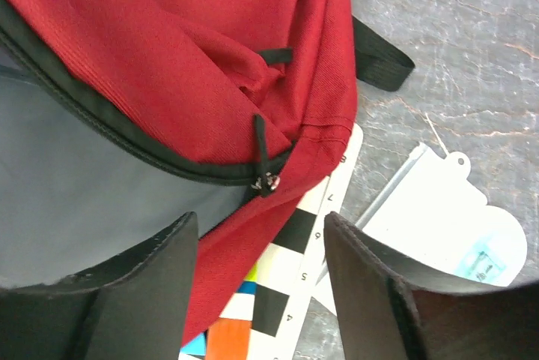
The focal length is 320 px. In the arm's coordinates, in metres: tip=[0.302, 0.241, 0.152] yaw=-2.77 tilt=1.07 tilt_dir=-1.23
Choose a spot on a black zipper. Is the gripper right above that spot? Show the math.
Black zipper: at (240, 174)
Spot straight below the gripper: (256, 225)
Gap right in the image ≈ -0.010 m
Gap up in the image ≈ 0.031 m
Image right, in the arm's axes = (cos(yaw), sin(yaw)) = (cos(-2.77), sin(-2.77)) = (-0.932, -0.363)
Image up, in the arm's axes = (-sin(yaw), cos(yaw)) = (0.363, -0.932)
Move = gap right × image right + gap up × image up = -0.010 × (-0.932, -0.363) + 0.031 × (0.363, -0.932) = (0.021, -0.025) m
New position = tip + move = (0.302, 0.241) + (0.021, -0.025) = (0.323, 0.216) m
Length of the move = √(0.021² + (-0.025)²) = 0.033 m
Lined up (within 0.02 m)? 0.033 ≥ 0.02, so no
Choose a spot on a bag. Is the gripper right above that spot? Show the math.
Bag: at (236, 67)
Spot straight below the gripper: (256, 225)
Gap right in the image ≈ -0.015 m
Gap up in the image ≈ 0.109 m
Image right, in the arm's axes = (cos(yaw), sin(yaw)) = (cos(-2.77), sin(-2.77)) = (-0.932, -0.363)
Image up, in the arm's axes = (-sin(yaw), cos(yaw)) = (0.363, -0.932)
Move = gap right × image right + gap up × image up = -0.015 × (-0.932, -0.363) + 0.109 × (0.363, -0.932) = (0.054, -0.096) m
New position = tip + move = (0.302, 0.241) + (0.054, -0.096) = (0.356, 0.145) m
Length of the move = √(0.054² + (-0.096)²) = 0.110 m
Lined up (within 0.02 m)? 0.110 ≥ 0.02, so no
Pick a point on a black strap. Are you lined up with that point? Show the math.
Black strap: at (385, 67)
Spot straight below the gripper: (256, 225)
Gap right in the image ≈ 0.119 m
Gap up in the image ≈ 0.145 m
Image right, in the arm's axes = (cos(yaw), sin(yaw)) = (cos(-2.77), sin(-2.77)) = (-0.932, -0.363)
Image up, in the arm's axes = (-sin(yaw), cos(yaw)) = (0.363, -0.932)
Move = gap right × image right + gap up × image up = 0.119 × (-0.932, -0.363) + 0.145 × (0.363, -0.932) = (-0.058, -0.178) m
New position = tip + move = (0.302, 0.241) + (-0.058, -0.178) = (0.244, 0.063) m
Length of the move = √((-0.058)² + (-0.178)²) = 0.187 m
Lined up (within 0.02 m)? 0.187 ≥ 0.02, so no
